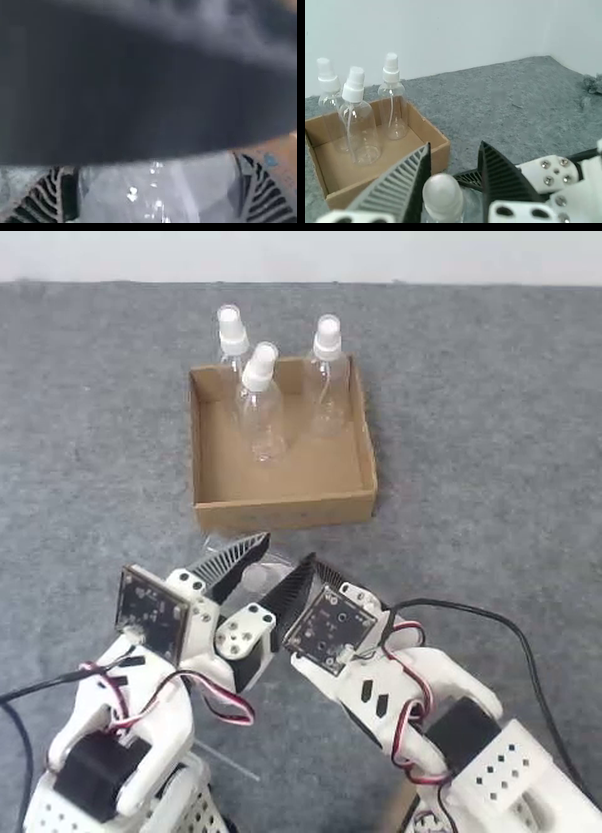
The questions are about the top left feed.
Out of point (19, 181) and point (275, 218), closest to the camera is point (275, 218).
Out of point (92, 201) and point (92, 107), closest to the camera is point (92, 107).
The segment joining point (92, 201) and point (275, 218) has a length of 4.3 cm.
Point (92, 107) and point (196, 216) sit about 5.9 cm from each other.
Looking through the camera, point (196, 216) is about 10.4 cm away.
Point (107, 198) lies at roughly 10.9 cm from the camera.
